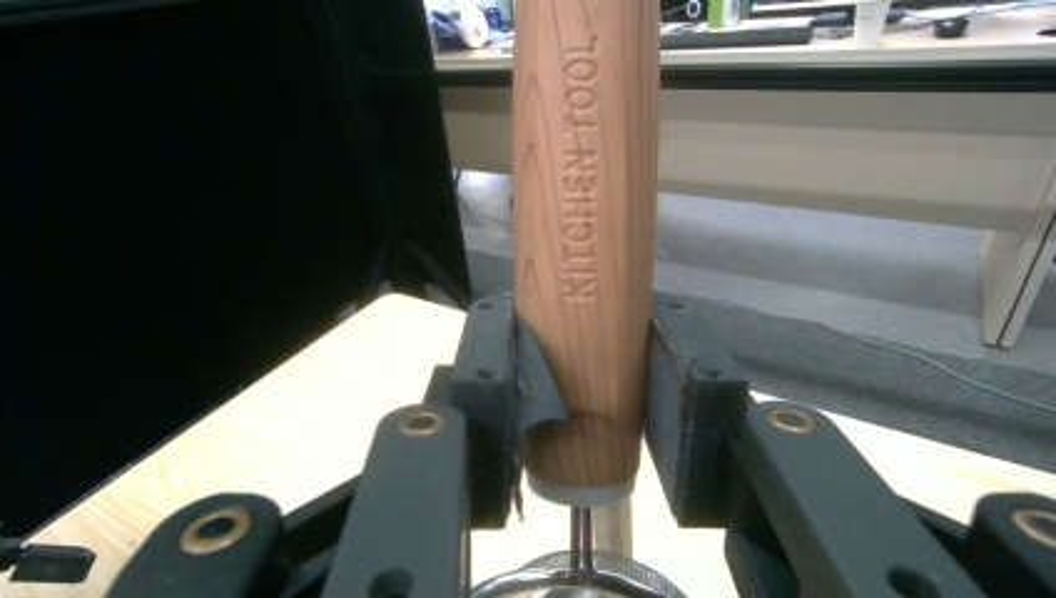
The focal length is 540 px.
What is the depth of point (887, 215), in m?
1.30
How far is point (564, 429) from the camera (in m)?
0.09
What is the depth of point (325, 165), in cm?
126.3
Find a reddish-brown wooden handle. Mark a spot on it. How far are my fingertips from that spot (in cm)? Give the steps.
Where the fingertips would meet: pixel (569, 340), depth ≈ 11.2 cm
Reddish-brown wooden handle: pixel (589, 43), depth ≈ 8.0 cm
Ahead = object depth - fingertip depth = 8.0 - 11.2 = -3.2 cm
Right of the fingertips ≈ 0.0 cm
Down from the fingertips ≈ -4.6 cm
Total distance = sqrt(ahead^2 + right^2 + down^2) = sqrt((-3.2)^2 + 0.0^2 + (-4.6)^2) = 5.6 cm
